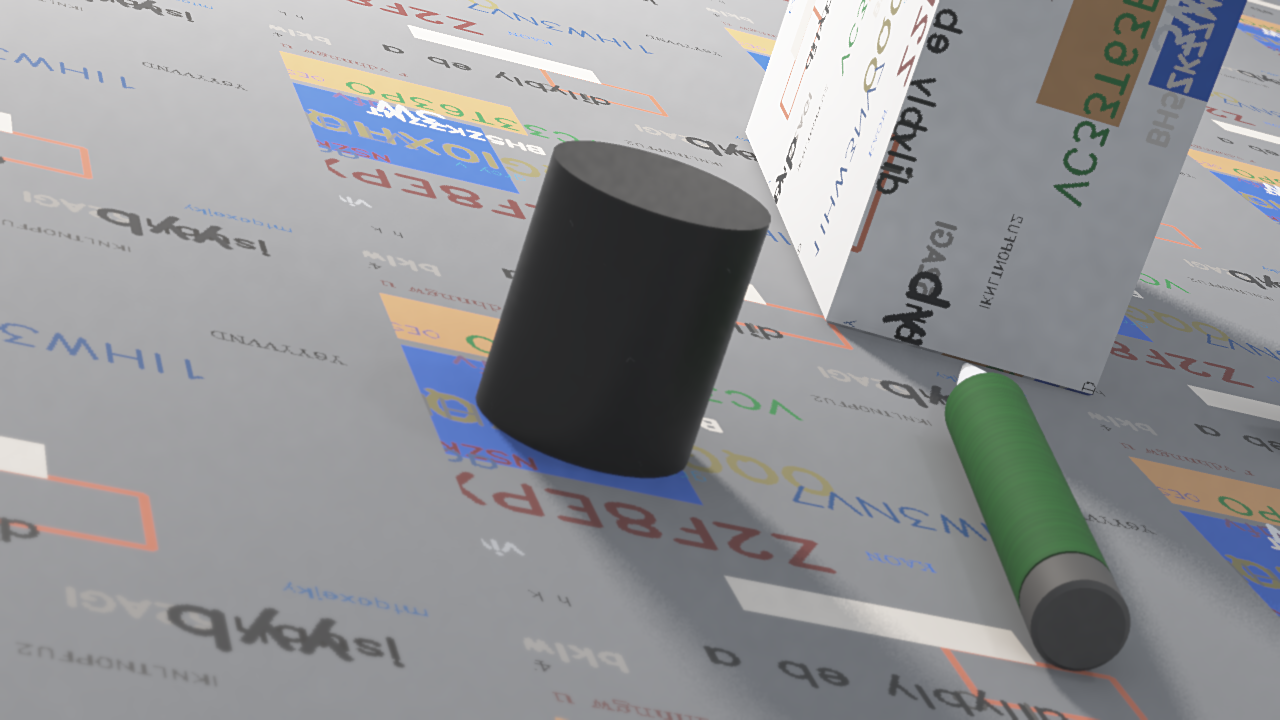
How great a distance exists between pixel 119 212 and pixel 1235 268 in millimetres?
360

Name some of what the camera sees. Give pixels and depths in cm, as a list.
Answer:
- marker (1036,524): 47.3 cm

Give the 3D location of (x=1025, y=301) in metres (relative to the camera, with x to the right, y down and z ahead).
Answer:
(0.082, -0.012, 0.599)

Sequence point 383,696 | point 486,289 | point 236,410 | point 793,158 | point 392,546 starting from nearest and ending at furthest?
point 383,696 → point 392,546 → point 236,410 → point 486,289 → point 793,158

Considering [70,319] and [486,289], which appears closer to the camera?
[70,319]

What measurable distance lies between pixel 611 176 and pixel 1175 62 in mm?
164

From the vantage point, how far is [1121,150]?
589 millimetres

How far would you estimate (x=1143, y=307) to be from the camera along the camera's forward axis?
2.288 ft

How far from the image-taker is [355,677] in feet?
1.224

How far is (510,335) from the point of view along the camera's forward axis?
0.476m

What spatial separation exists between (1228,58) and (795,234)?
1.729ft

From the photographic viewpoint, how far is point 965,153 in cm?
58.6

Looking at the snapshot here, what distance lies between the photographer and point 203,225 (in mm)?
529

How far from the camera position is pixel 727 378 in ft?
1.776

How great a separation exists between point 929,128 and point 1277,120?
18.60 inches

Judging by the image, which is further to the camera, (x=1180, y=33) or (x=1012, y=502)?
(x=1180, y=33)

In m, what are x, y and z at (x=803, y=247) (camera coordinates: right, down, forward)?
(0.037, -0.025, 0.635)

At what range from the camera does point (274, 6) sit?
0.707 m
